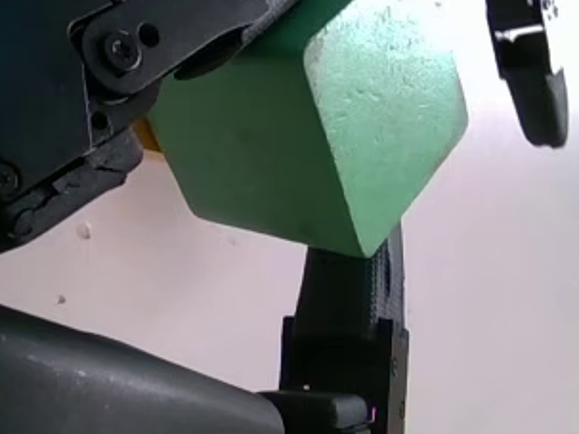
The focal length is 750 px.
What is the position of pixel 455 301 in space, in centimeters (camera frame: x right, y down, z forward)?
(9.3, 4.7, 43.2)

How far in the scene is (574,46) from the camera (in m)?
0.49

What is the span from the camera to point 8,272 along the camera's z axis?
244 millimetres

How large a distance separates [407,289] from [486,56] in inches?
5.32

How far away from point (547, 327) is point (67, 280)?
355mm

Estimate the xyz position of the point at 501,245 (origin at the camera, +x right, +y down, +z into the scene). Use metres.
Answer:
(0.125, 0.017, 0.457)

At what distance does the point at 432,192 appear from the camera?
0.40 meters

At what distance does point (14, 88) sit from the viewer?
83 millimetres

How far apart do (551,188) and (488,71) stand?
10.5cm

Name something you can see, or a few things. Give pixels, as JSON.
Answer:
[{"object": "green block", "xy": [327, 113]}]

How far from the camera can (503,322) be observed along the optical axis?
0.47m

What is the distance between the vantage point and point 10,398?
6.2 cm

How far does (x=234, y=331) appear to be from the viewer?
31.8cm

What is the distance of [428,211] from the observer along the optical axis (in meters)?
0.40
